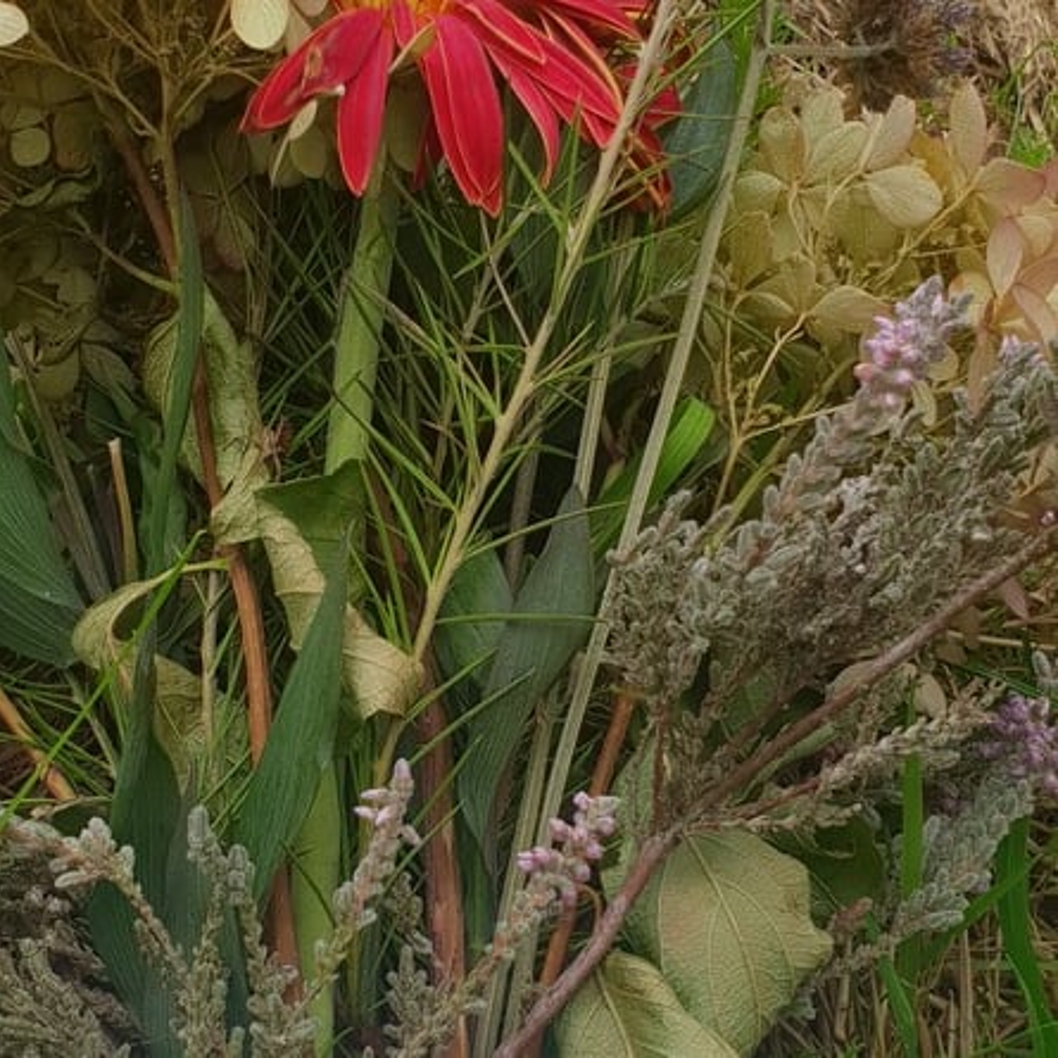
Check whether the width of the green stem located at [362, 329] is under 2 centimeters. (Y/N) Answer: Y
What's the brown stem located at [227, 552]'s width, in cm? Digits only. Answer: 0.5
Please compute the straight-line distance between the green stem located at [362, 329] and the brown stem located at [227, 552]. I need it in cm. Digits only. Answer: 5.7
